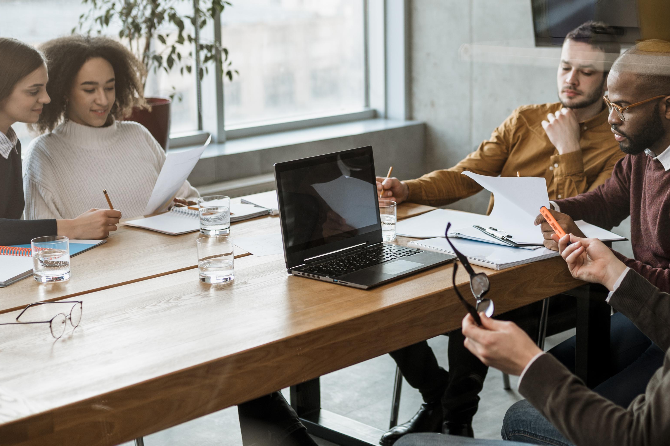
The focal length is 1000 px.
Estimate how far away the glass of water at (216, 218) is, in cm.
215.4
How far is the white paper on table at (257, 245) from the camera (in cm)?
242.4
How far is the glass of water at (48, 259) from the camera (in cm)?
207.8
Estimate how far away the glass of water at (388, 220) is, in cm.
245.1
